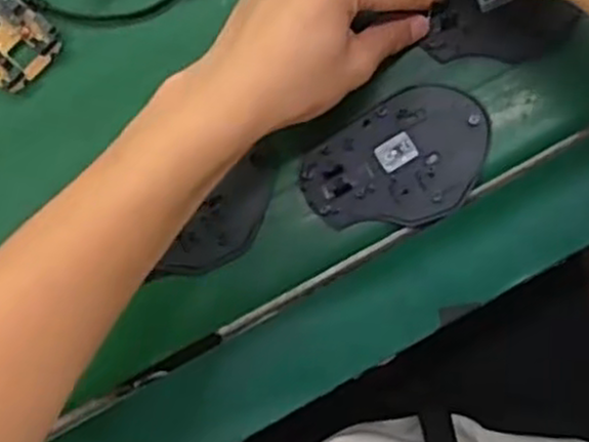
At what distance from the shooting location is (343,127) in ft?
1.463

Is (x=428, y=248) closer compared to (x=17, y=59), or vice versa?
(x=428, y=248)

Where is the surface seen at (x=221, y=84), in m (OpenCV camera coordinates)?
(-0.033, -0.066, 0.372)

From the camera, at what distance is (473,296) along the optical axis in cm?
42.6

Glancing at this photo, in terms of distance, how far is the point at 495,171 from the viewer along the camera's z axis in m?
0.432

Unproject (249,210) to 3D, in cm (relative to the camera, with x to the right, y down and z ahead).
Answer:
(-2.3, -0.7, 45.2)

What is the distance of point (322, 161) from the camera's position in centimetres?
44.6

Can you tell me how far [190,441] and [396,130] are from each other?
20.8 cm

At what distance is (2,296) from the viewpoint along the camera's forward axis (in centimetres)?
34.3

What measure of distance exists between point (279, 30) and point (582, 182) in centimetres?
19.4

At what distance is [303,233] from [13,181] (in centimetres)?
18.0

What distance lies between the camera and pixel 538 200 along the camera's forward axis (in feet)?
1.405

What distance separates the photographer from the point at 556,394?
22.26 inches

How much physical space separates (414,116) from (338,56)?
77 millimetres

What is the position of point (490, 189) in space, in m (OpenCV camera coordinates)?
(0.114, -0.018, 0.432)

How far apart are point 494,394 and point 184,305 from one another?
249mm

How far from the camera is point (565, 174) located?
1.403 feet

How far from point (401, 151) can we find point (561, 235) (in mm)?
103

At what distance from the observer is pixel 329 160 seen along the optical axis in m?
0.445
